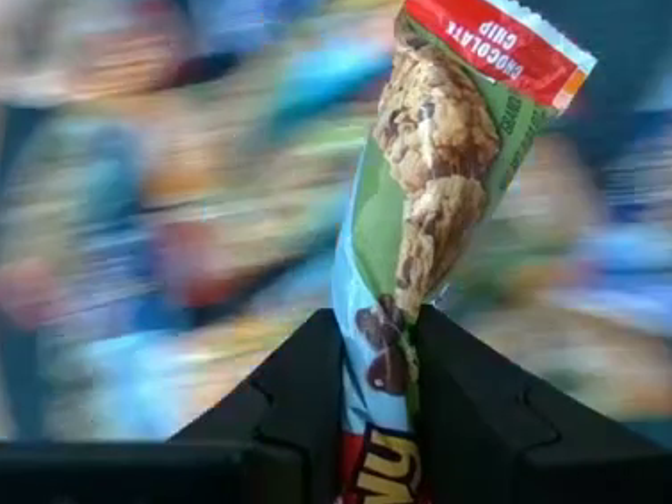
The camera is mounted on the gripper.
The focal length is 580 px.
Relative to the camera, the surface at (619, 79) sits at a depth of 15.4 cm.
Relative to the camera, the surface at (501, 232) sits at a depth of 15.8 cm.
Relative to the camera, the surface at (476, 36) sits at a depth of 9.6 cm.
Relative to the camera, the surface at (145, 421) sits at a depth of 19.9 cm.
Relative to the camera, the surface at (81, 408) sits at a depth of 21.4 cm.
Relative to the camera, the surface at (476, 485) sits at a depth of 6.9 cm.
